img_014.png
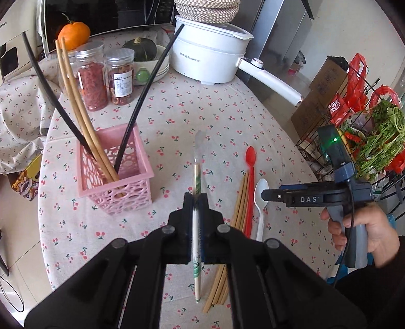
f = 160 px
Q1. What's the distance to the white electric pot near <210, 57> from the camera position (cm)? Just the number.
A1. 33.9

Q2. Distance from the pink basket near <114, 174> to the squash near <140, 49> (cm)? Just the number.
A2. 31.4

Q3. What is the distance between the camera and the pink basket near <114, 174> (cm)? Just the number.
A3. 17.0

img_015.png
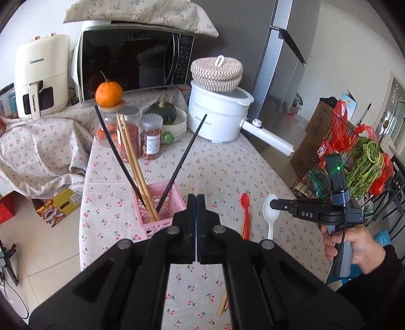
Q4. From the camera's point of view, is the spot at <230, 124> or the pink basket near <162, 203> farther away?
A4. spot at <230, 124>

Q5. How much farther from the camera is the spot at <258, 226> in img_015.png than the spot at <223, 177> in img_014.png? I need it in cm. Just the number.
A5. 5.3

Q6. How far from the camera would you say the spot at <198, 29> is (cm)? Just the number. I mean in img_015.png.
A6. 46.2

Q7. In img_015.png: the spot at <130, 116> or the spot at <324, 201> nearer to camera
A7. spot at <324, 201>

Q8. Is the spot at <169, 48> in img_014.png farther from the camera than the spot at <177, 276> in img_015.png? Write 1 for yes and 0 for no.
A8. 0

